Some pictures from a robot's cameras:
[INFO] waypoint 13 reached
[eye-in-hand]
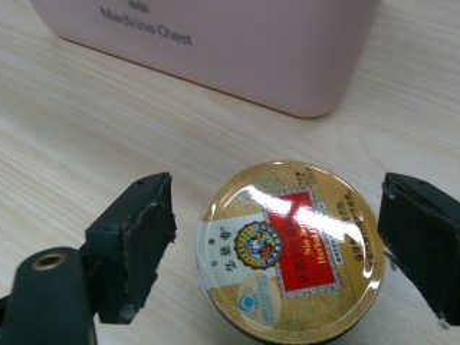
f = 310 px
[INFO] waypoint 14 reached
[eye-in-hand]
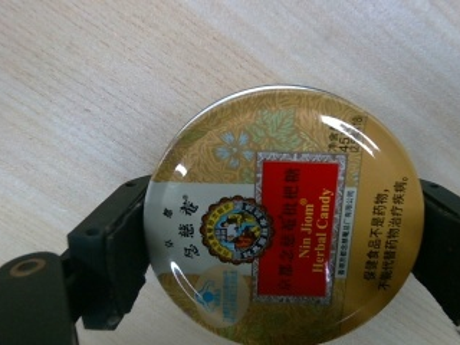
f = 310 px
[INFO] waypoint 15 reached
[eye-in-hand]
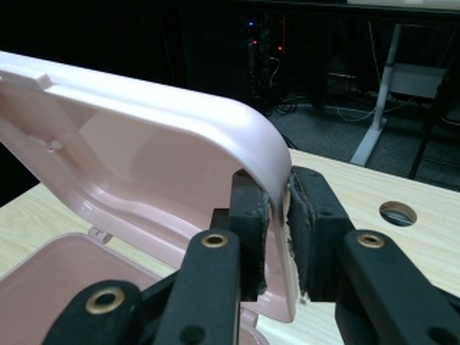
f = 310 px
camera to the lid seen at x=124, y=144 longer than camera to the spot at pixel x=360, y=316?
yes

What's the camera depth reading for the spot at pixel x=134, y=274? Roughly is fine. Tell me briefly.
Close to 10 inches.

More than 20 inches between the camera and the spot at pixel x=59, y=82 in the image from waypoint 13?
no

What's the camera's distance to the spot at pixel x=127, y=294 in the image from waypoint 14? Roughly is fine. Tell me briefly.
Roughly 3 inches from the viewpoint.

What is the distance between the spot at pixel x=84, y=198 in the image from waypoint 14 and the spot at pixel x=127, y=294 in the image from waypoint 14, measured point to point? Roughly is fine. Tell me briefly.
They're about 2 inches apart.

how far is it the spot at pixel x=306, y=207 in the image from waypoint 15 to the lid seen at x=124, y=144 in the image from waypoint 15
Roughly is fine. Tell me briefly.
Looks like 6 inches.

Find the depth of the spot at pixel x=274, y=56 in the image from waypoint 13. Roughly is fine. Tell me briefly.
Its depth is about 6 inches.

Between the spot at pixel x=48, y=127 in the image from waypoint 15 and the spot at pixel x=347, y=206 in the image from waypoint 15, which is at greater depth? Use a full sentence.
It would be the spot at pixel x=347, y=206 in the image from waypoint 15.

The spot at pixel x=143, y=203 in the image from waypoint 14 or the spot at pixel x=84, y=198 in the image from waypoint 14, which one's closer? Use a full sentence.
That's the spot at pixel x=143, y=203 in the image from waypoint 14.

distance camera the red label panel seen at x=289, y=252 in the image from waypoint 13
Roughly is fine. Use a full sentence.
The red label panel seen at x=289, y=252 in the image from waypoint 13 sits about 4 inches away.

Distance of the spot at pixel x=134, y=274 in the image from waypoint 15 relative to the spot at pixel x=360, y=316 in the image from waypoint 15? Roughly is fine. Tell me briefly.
Close to 9 inches.

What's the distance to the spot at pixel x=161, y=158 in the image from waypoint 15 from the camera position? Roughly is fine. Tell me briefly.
It's about 8 inches away.

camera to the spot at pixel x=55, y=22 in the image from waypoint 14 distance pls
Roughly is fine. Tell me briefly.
Close to 4 inches.

